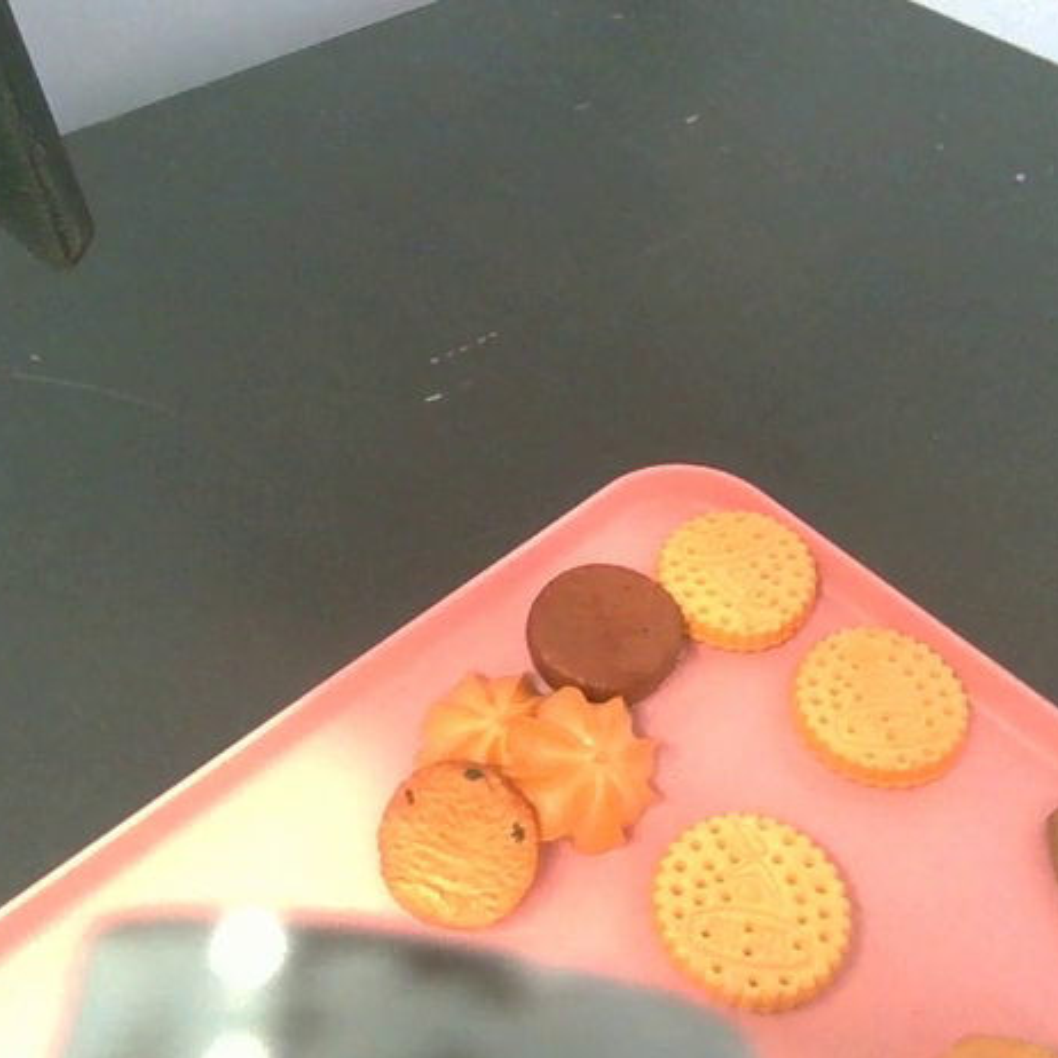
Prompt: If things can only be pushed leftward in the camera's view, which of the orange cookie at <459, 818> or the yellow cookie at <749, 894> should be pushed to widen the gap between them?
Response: the orange cookie

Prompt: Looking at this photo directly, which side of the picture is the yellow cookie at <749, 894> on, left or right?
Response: right

